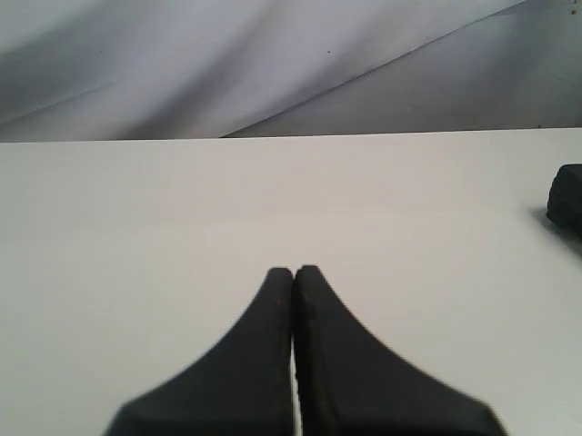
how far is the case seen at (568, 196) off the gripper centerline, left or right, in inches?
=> 10.8 in right
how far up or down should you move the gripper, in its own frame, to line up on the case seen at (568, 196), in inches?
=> 3.3 in down
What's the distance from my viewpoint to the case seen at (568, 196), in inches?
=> Approximately 17.5 in
